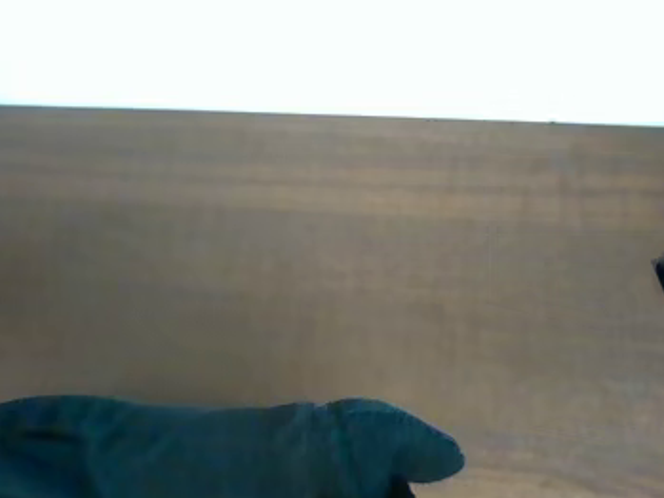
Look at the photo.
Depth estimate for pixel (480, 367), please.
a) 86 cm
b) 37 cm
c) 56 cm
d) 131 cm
c)

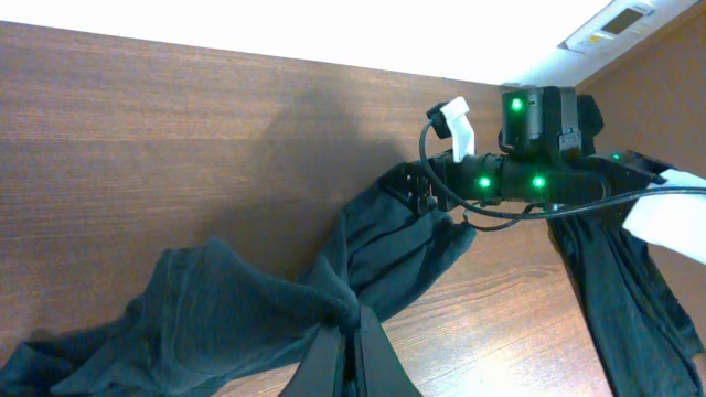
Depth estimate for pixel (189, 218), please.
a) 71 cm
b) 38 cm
b)

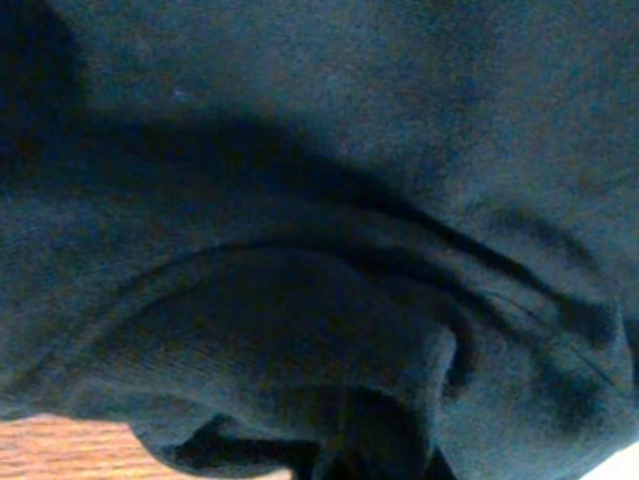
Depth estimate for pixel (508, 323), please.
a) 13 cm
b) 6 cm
a)

